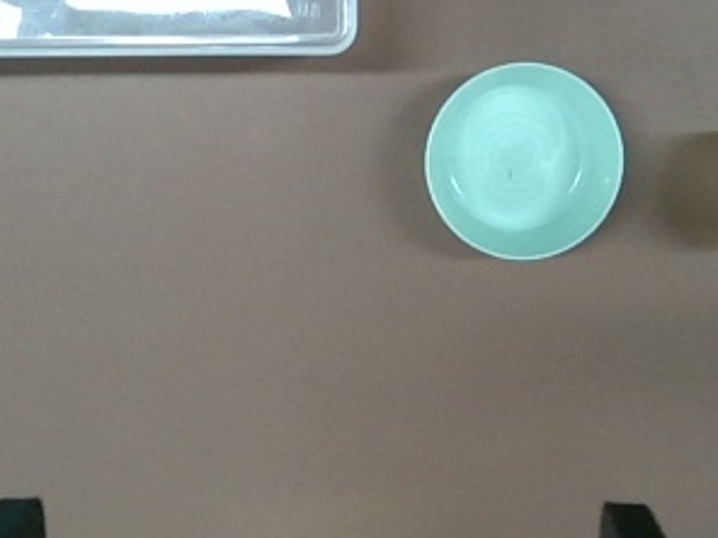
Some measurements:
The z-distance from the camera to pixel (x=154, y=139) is 61 centimeters.
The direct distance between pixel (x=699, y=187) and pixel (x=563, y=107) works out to 11 centimeters.
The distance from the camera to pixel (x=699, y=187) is 61 centimeters.
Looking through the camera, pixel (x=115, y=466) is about 66 centimeters away.
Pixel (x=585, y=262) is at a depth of 62 centimeters.
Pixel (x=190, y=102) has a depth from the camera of 61 centimeters.
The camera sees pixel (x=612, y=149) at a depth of 57 centimeters.
